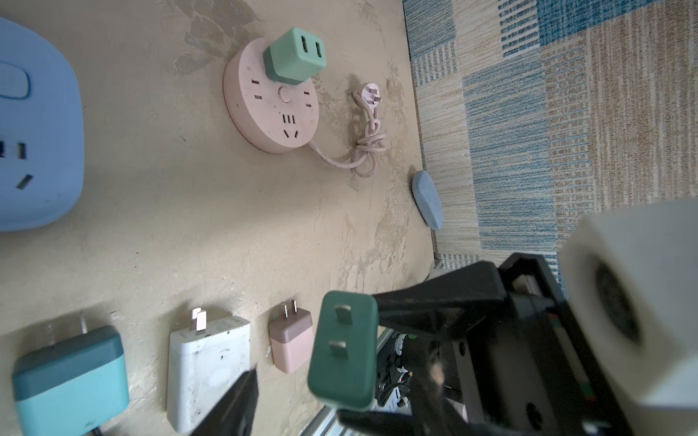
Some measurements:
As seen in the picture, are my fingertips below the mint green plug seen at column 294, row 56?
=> yes
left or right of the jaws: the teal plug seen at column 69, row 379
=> left
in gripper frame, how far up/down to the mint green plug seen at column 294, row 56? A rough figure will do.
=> up 11 cm
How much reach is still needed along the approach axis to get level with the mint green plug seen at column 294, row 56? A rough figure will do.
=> 19 cm
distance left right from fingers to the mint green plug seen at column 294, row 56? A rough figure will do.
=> left 4 cm
